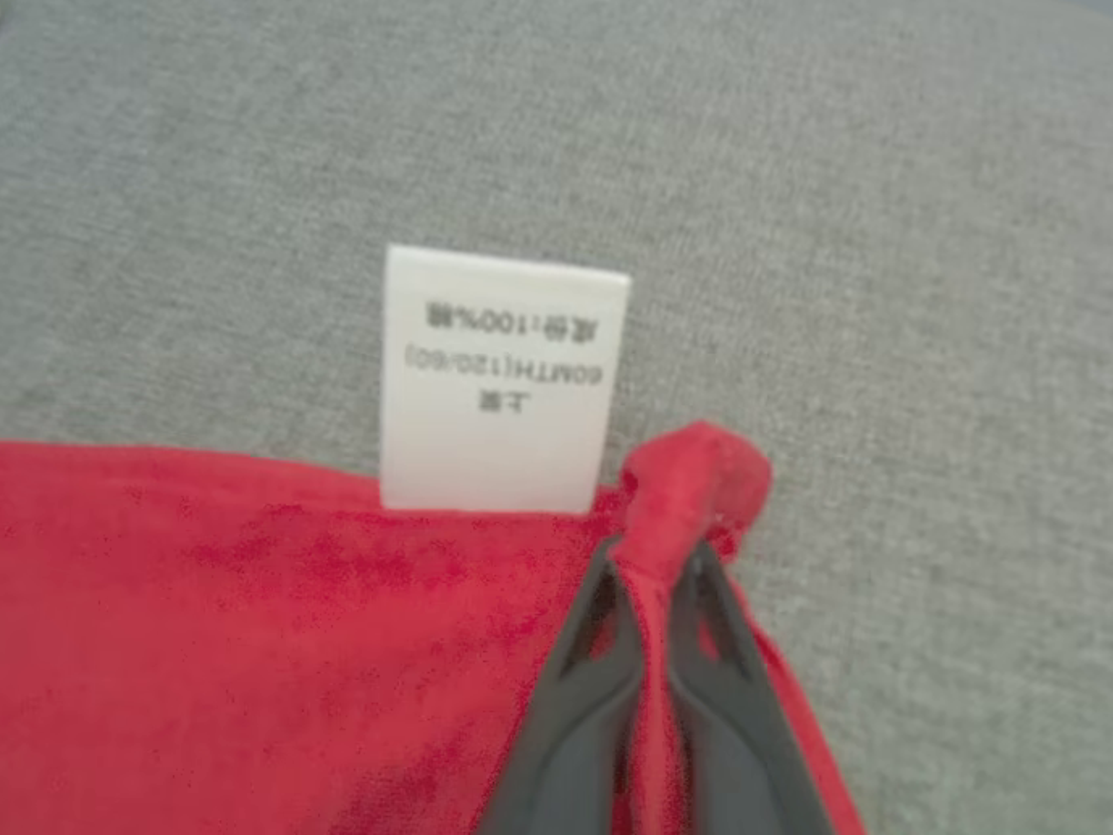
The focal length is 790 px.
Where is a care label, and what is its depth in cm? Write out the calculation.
Pixel: (501, 378)
Opposite edges: (380, 375), (614, 387)
Size in pixels = √((614 - 380)² + (387 - 375)²) = 234 px
Real size ≈ 2.5 cm
Distance from the camera = focal length × real size / size in pixels = 790 × 2.5 / 234 = 8.4 cm
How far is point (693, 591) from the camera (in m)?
0.091
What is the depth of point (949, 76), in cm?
16.2
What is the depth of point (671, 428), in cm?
11.1
